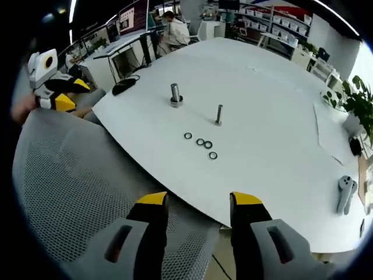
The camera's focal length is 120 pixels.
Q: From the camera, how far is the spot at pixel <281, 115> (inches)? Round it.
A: I'd estimate 12 inches.
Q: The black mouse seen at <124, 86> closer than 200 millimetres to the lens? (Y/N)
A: N
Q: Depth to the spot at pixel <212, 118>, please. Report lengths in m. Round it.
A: 0.31 metres or so.
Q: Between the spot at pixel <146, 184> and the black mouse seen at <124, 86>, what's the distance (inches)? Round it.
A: My estimate is 16 inches.
